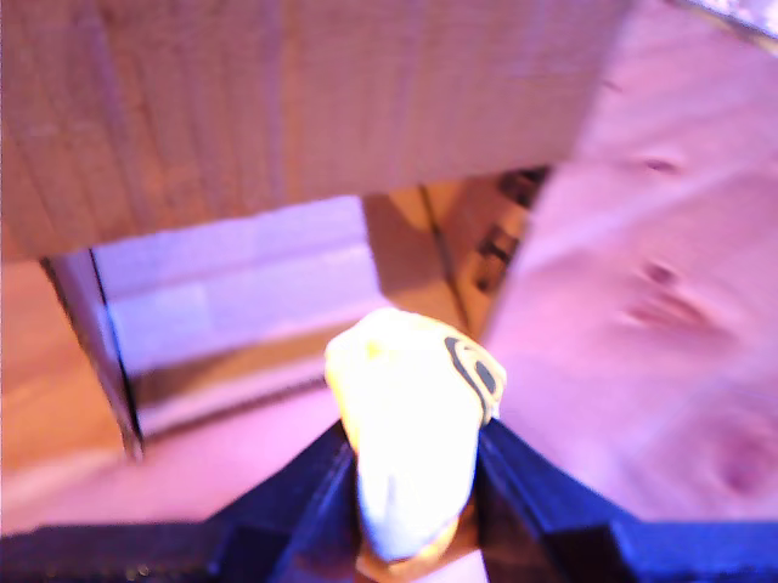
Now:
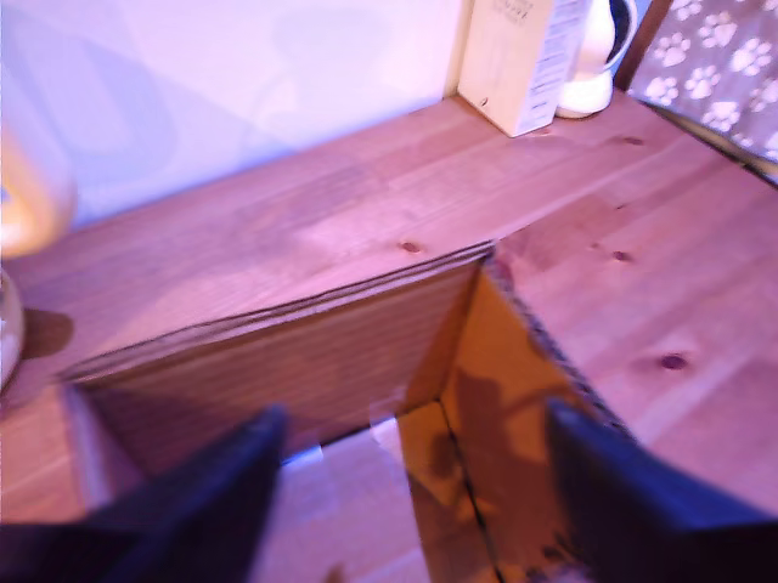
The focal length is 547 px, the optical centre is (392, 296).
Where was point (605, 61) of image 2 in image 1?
out of view
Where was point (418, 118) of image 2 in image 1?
out of view
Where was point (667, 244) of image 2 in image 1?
[731, 71]
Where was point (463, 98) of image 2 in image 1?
out of view
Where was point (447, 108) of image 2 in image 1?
out of view
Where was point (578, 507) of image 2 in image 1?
on the gripper
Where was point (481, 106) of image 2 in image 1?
out of view
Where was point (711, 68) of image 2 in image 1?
out of view
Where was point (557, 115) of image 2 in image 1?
out of view
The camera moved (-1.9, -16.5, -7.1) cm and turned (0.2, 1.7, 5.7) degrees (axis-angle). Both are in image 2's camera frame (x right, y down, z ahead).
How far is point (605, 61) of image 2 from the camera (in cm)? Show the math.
Match in image 1: out of view, so can't triangulate
Depth ~ 64.0 cm
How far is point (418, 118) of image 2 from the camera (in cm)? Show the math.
Match in image 1: out of view, so can't triangulate
Depth ~ 66.9 cm
